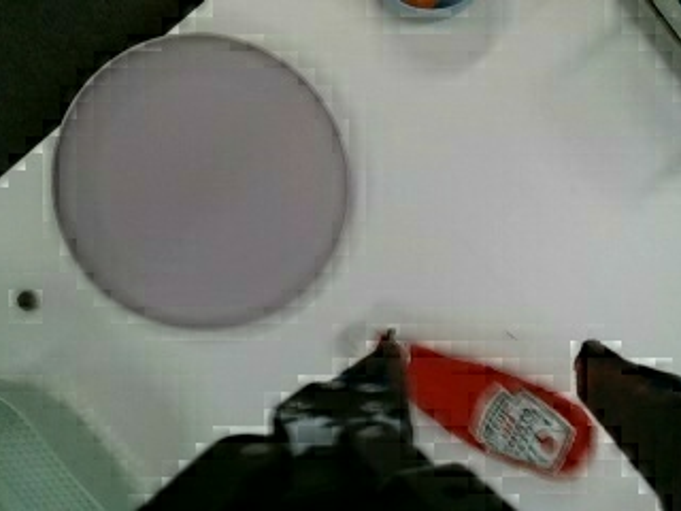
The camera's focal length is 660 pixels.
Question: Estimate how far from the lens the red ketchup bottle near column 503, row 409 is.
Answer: 54.3cm

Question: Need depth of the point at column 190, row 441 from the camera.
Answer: 58.6cm

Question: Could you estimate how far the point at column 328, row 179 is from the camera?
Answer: 55.2cm

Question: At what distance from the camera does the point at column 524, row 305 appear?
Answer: 58.0cm

